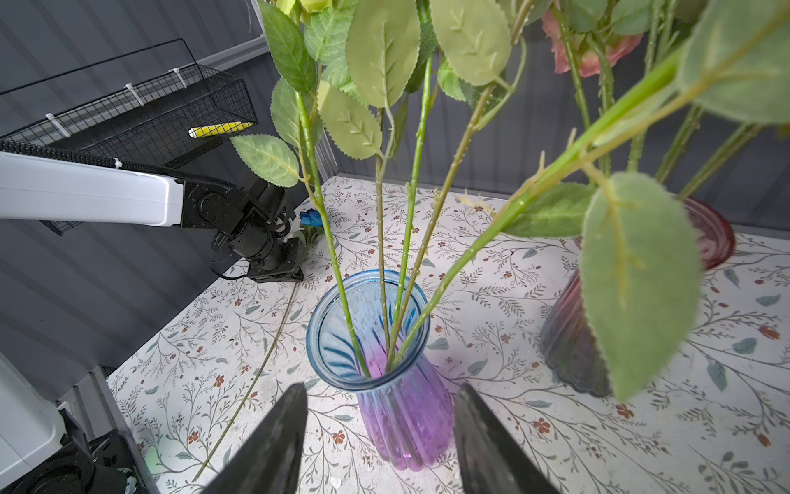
Left or right: which direction should I push the dark red vase near (569,348) to widen its gap from the photo's centre line? Answer: right
With left and right reversed by mistake, which of the stem near (300,103) or the dark red vase near (569,348) would be picked as 'the one on the right'? Answer: the stem
